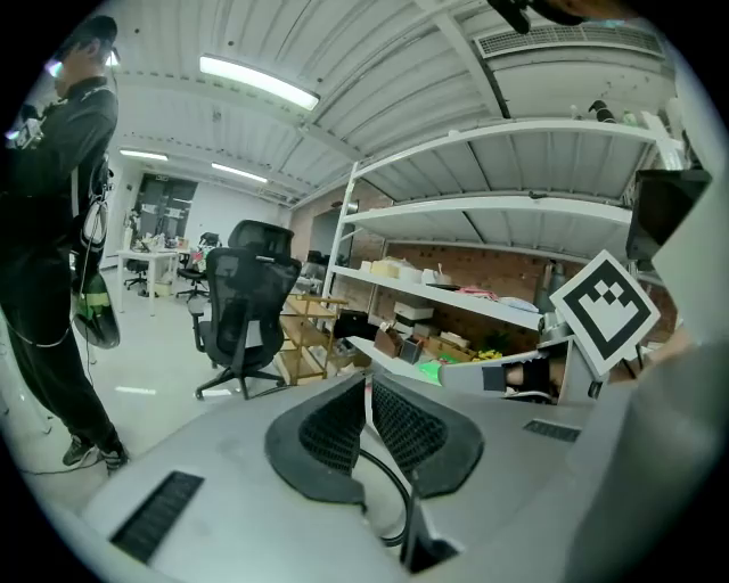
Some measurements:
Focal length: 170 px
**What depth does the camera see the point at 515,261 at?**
About 97 centimetres.

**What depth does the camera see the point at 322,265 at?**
About 218 centimetres.

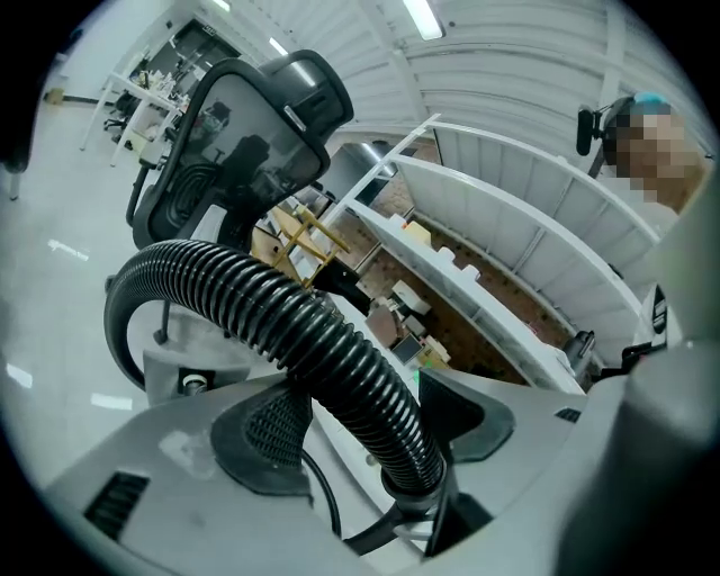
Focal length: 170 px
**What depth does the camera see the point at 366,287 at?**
About 154 centimetres.

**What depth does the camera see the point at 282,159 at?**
About 44 centimetres.

